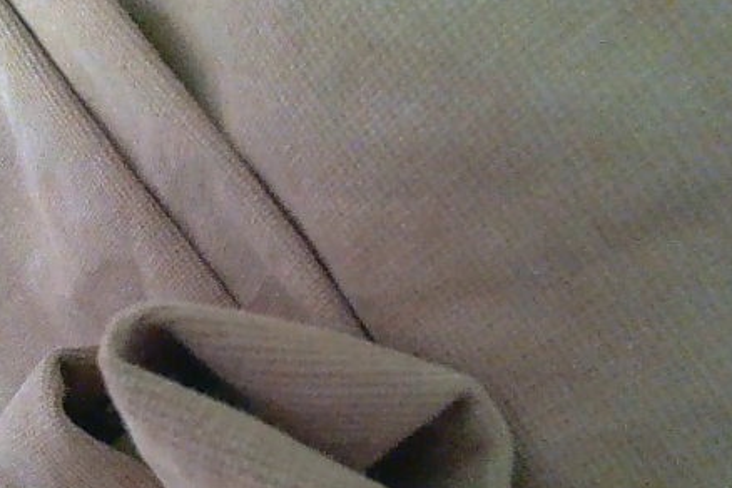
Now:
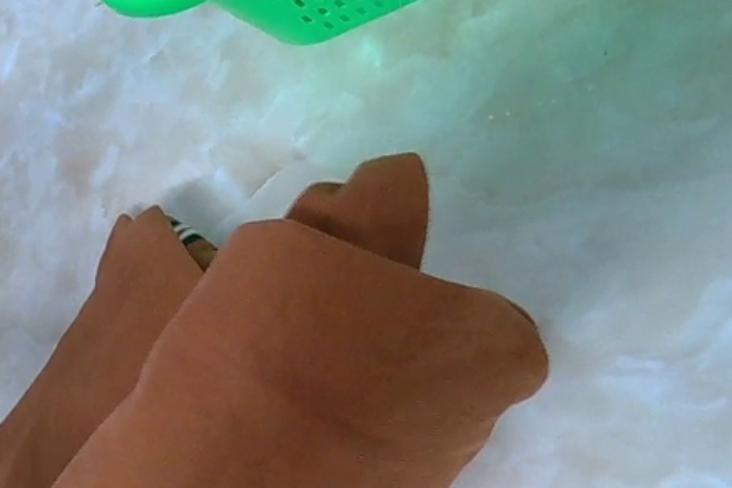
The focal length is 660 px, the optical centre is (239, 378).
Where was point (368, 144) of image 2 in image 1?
out of view
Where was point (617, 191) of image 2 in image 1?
out of view
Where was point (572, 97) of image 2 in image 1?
out of view
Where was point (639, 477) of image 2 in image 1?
out of view
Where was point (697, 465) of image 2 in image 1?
out of view
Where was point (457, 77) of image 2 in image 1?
out of view
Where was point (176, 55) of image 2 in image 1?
out of view
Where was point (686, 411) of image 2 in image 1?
out of view
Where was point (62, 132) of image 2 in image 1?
out of view
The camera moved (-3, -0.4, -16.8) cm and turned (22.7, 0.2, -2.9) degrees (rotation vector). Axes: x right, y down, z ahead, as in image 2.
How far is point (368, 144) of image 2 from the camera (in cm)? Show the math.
In image 1: out of view, so can't triangulate
Depth ≈ 27.3 cm
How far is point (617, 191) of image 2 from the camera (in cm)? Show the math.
In image 1: out of view, so can't triangulate
Depth ≈ 21.8 cm
